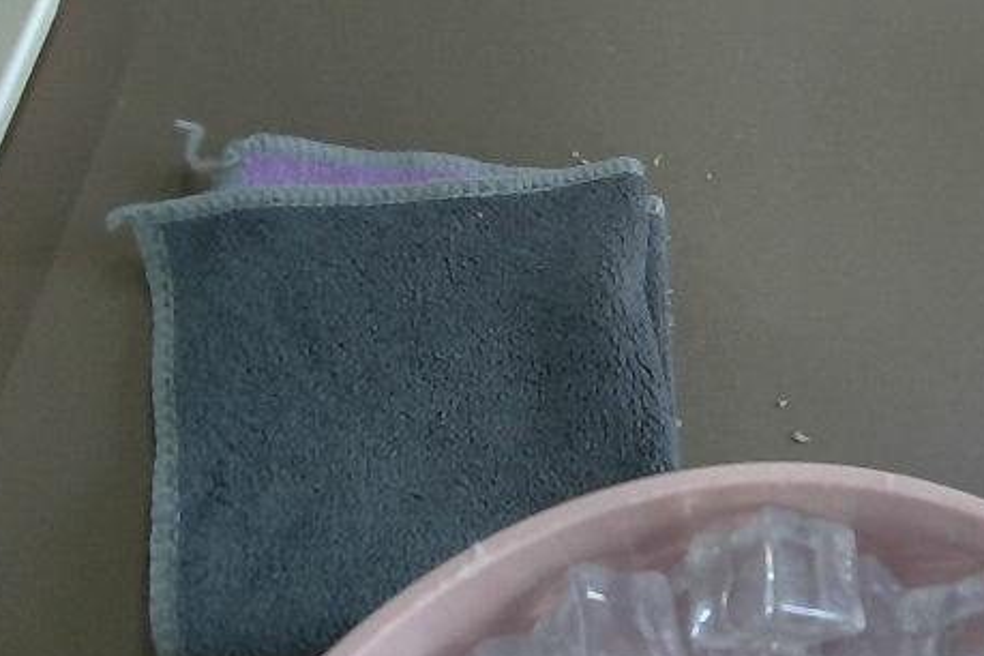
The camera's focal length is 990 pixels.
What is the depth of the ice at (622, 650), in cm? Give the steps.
Actual size ≈ 2.7 cm
Opposite edges: (539, 650), (684, 650)
Size in the image = 684 - 539 = 145 px
Distance = focal length × actual size / size in the image = 990 × 2.7 / 145 = 18.4 cm
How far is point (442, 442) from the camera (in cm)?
24.1
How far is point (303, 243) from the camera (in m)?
0.248
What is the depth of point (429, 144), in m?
0.274
